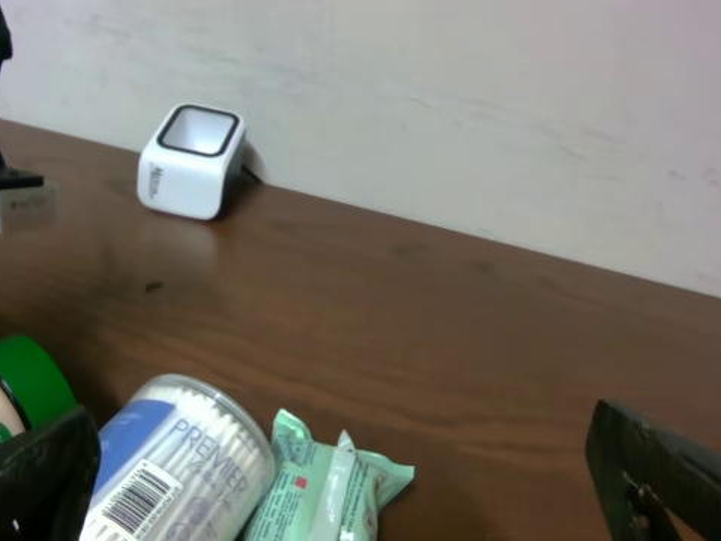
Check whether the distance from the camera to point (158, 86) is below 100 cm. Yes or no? Yes
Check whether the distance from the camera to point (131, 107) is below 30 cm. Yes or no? No
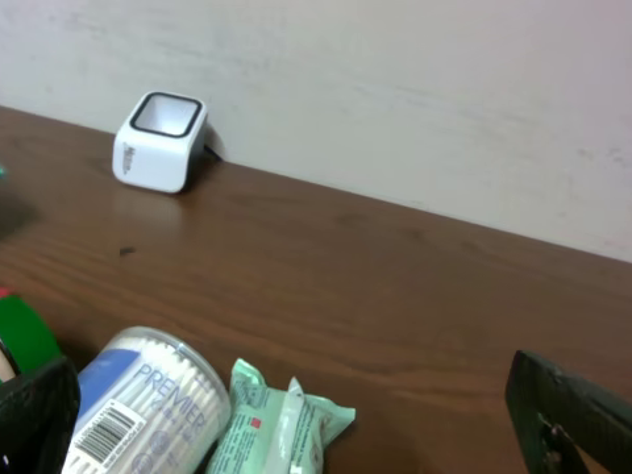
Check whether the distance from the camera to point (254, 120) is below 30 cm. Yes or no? No
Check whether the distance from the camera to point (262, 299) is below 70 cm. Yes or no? Yes
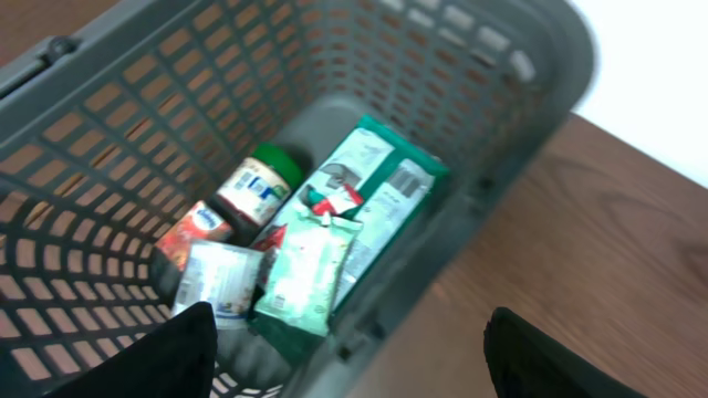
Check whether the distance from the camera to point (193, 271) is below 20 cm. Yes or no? No
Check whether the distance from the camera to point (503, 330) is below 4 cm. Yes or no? No
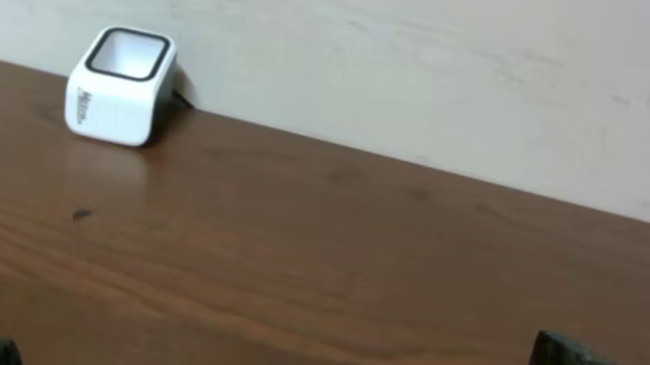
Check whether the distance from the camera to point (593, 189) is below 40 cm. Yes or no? No
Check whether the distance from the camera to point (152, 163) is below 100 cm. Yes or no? Yes
